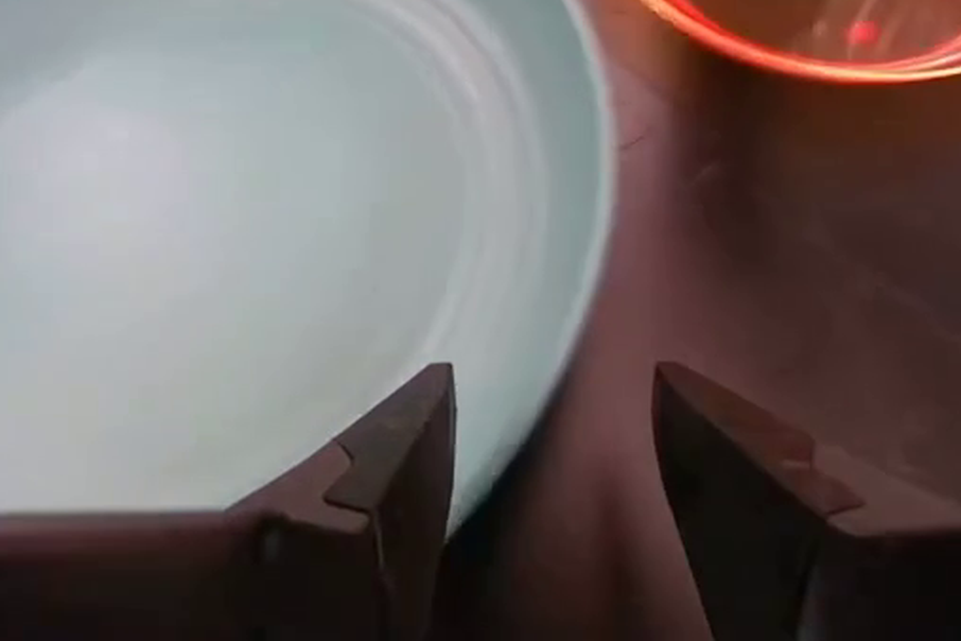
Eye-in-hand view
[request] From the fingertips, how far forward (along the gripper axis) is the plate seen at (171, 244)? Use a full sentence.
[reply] The forward offset of the plate seen at (171, 244) from the gripper's fingertips along the gripper's axis is 51mm.
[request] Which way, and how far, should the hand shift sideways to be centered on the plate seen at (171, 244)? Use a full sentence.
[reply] Centering the tool tip on the plate seen at (171, 244) calls for a sideways translation of 90mm left.
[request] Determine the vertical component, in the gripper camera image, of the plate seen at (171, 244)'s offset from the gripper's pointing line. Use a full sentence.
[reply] In the gripper frame, the vertical correction needed to align with the plate seen at (171, 244) is 16mm up.
